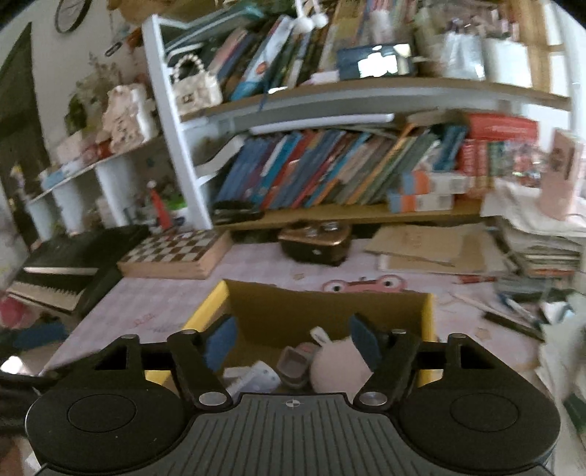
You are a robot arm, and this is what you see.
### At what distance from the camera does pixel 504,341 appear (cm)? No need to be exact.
Roughly 27 cm from the viewpoint.

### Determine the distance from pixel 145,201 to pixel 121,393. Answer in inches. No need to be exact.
roughly 38 in

